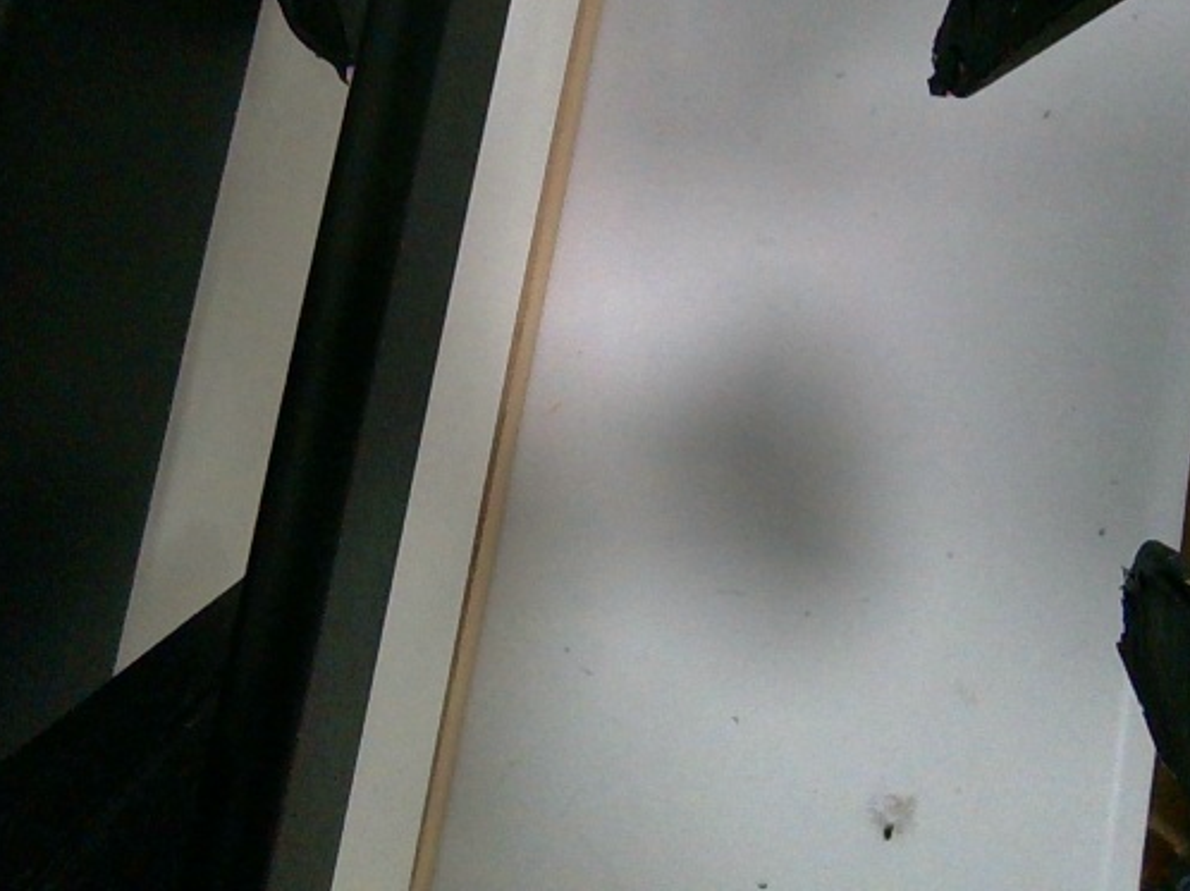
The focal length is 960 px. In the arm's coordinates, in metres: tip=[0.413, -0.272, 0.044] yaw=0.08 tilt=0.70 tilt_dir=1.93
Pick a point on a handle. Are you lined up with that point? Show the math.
Handle: pixel (390, 321)
Spot straight below the gripper: (792, 498)
Error right in the picture ≈ -0.019 m
Error up in the picture ≈ 0.017 m
Picture right, in the arm's axes = (cos(yaw), sin(yaw)) = (cos(0.08), sin(0.08)) = (0.997, 0.080)
Picture up, in the arm's axes = (-sin(yaw), cos(yaw)) = (-0.080, 0.997)
Move = error right * picture right + error up * picture up = -0.019 * (0.997, 0.080) + 0.017 * (-0.080, 0.997) = (-0.020, 0.015) m
Target = tip + move = (0.413, -0.272) + (-0.020, 0.015) = (0.393, -0.257) m
Distance to move = sqrt((-0.020)^2 + 0.015^2) = 0.025 m
Lined up (within 0.02 m)? 0.025 >= 0.02, so no
